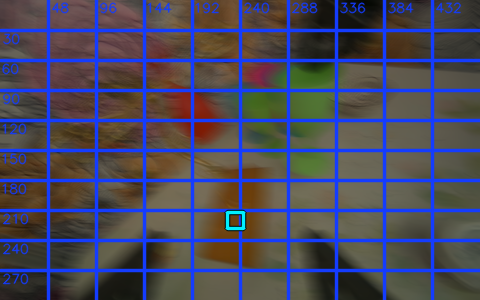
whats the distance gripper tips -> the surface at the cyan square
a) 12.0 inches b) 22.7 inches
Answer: a
